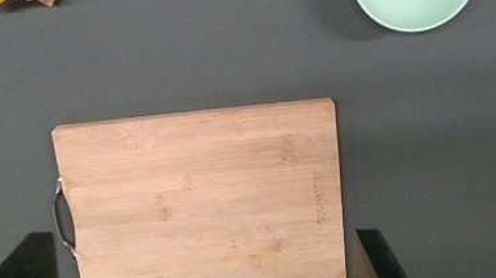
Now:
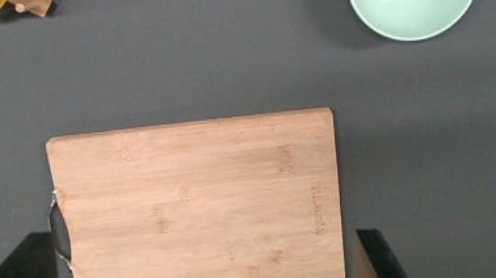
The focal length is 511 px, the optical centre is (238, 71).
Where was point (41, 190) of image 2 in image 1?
[46, 179]
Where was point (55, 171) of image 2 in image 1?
[61, 158]
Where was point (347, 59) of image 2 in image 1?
[349, 50]
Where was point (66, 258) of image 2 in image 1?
[70, 245]
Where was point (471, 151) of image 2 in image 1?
[471, 142]
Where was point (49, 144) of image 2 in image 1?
[55, 132]
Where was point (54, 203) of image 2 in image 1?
[59, 191]
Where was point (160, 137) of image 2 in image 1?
[165, 125]
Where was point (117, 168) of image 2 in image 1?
[122, 156]
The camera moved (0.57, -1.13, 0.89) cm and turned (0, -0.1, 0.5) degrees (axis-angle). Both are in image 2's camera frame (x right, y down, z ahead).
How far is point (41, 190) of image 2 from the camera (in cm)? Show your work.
Same point in image 1: (46, 179)
Lens distortion: small
Without the rotation = (46, 179) rotated by (0, 0.1, -0.5) degrees = (48, 181)
Parallax in y = 181 - 190 = -9 px, too small to triangulate
Depth ~ 60.8 cm
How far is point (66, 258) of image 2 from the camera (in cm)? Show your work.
Same point in image 1: (70, 245)
Lens distortion: small
Without the rotation = (70, 245) rotated by (0, 0.1, -0.5) degrees = (73, 246)
Parallax in y = 246 - 258 = -12 px
Pixels from centre = 246 - 71 = 175 px
Depth = (focal length * move down - pixels from centre * move ahead) / parallax = (511 * (-1.13) - 175 * 0.89) / (-12) = (-577.43 - 155.75) / (-12) = -733.18 / (-12) = 61.1 cm
